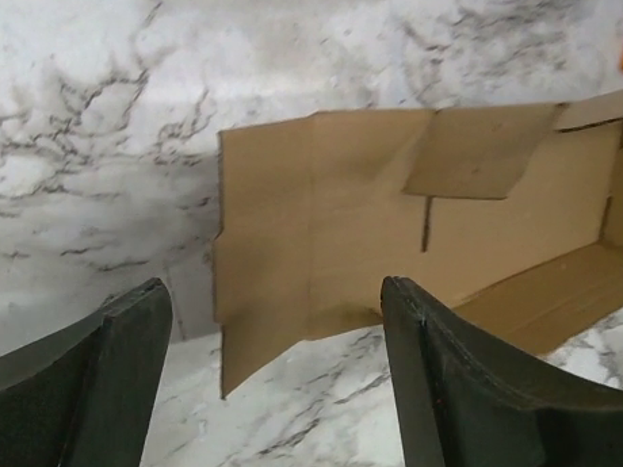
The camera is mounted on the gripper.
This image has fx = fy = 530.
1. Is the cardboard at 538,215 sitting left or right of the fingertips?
right
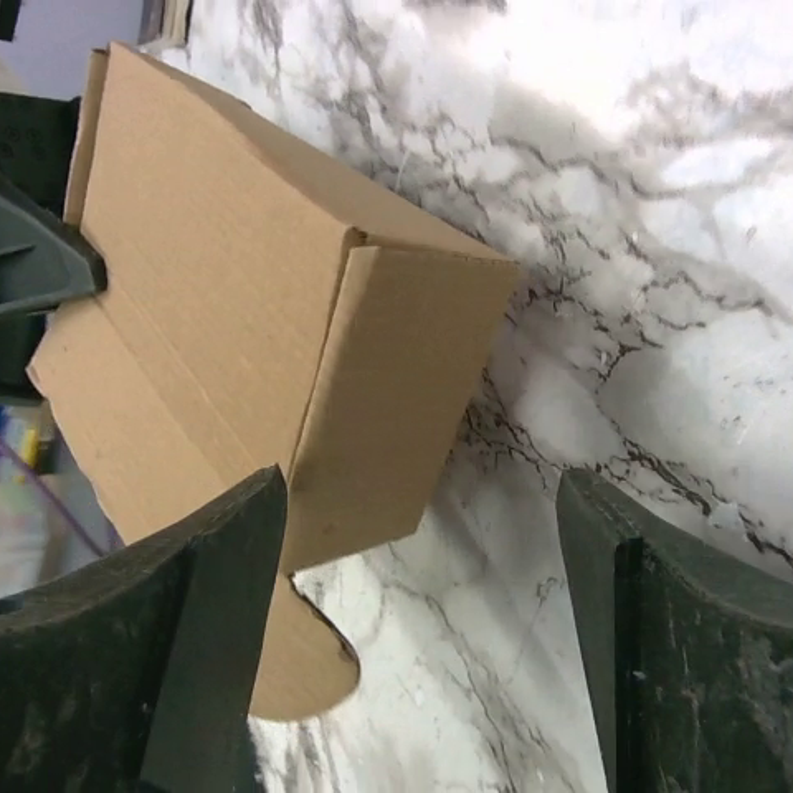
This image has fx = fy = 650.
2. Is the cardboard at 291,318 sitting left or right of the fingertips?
left
